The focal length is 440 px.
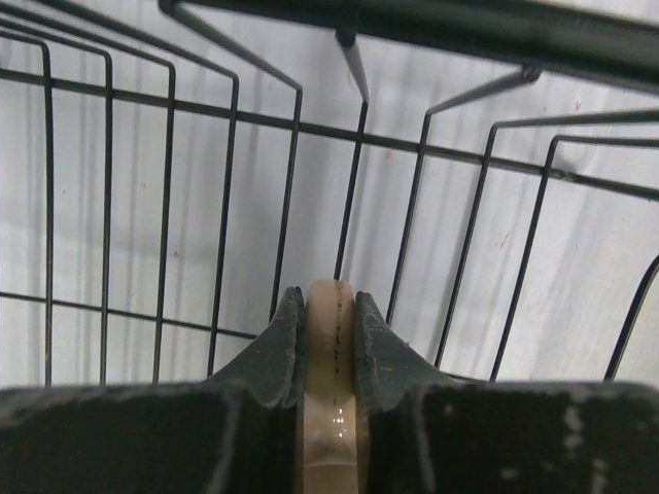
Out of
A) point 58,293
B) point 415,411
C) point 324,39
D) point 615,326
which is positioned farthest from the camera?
point 58,293

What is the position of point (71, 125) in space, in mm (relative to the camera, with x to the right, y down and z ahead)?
(-122, -58, 213)

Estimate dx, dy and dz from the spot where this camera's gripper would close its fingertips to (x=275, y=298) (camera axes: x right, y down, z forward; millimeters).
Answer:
(-31, 8, 77)

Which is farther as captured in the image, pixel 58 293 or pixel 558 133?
pixel 58 293

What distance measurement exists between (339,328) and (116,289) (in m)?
0.17

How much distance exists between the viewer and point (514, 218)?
206mm

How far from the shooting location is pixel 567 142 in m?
0.20

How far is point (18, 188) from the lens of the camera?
223 mm

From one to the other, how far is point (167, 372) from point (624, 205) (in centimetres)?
24.6

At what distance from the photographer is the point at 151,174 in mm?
216

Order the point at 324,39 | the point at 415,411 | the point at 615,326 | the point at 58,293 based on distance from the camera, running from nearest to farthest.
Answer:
1. the point at 415,411
2. the point at 324,39
3. the point at 615,326
4. the point at 58,293

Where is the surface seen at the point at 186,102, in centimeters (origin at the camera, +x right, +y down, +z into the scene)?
(-6.5, -6.6, 20.5)

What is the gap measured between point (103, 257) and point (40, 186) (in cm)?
4.5

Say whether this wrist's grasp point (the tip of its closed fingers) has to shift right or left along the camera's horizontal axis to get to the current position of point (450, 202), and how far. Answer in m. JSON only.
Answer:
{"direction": "right", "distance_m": 0.054}

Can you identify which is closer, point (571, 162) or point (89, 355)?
point (571, 162)

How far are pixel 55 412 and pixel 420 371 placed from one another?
61mm

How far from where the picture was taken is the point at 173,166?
214mm

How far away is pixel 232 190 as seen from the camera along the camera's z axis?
215mm

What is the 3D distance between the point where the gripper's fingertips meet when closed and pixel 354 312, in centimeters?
3.2

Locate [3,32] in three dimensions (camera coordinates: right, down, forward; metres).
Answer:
(-0.143, -0.094, 0.198)

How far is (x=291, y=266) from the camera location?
0.726 ft

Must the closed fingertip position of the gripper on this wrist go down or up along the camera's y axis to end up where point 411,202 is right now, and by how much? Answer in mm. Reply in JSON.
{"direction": "up", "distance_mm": 39}

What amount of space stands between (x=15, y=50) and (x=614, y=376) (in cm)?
33.0

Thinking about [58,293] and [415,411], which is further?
[58,293]

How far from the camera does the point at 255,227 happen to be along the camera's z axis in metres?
0.22

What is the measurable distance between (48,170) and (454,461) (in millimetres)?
243

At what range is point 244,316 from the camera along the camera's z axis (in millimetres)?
231
